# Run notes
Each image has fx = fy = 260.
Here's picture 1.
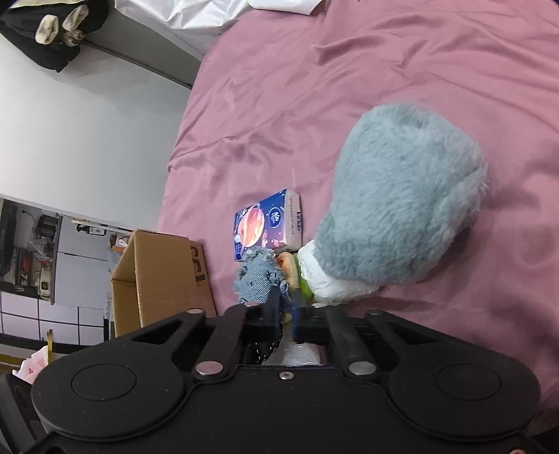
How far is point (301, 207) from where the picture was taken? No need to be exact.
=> Relative to the camera, point (301, 207) sits at a depth of 21 cm.
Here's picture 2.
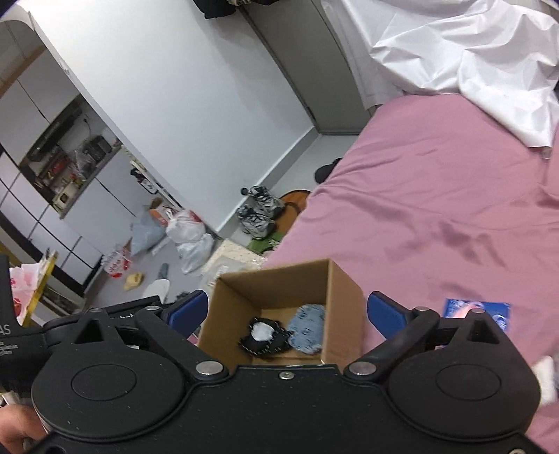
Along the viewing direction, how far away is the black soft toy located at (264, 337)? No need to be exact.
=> The black soft toy located at (264, 337) lies at roughly 28 cm from the camera.
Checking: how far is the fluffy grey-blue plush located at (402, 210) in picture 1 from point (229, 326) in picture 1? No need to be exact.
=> The 3D distance between the fluffy grey-blue plush located at (402, 210) in picture 1 and point (229, 326) in picture 1 comes to 7 cm.
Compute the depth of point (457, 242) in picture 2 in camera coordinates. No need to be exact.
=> The distance from the camera to point (457, 242) in picture 2 is 24 cm.
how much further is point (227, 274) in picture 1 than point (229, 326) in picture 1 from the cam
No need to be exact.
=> The distance from the camera to point (227, 274) in picture 1 exceeds that to point (229, 326) in picture 1 by 19 cm.
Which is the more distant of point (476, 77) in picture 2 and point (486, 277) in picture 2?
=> When point (476, 77) in picture 2 and point (486, 277) in picture 2 are compared by camera distance, the farther is point (476, 77) in picture 2.
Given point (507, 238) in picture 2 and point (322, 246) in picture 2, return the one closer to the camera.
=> Of point (507, 238) in picture 2 and point (322, 246) in picture 2, the one in front from the camera's view is point (507, 238) in picture 2.
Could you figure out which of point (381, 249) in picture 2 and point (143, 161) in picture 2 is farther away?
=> Ranking point (381, 249) in picture 2 and point (143, 161) in picture 2 by depth, the farther comes out as point (143, 161) in picture 2.
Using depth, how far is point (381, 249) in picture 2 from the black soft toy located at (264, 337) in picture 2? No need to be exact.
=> The estimated distance from the black soft toy located at (264, 337) in picture 2 to point (381, 249) in picture 2 is 17 cm.
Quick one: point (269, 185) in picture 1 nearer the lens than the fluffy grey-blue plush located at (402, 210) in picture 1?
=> no
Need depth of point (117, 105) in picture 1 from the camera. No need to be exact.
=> The depth of point (117, 105) in picture 1 is 102 cm.
